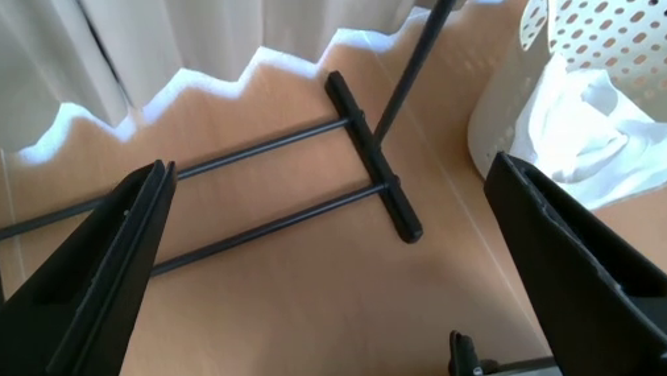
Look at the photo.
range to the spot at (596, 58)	0.95 m
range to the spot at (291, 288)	0.80 m
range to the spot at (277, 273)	0.81 m
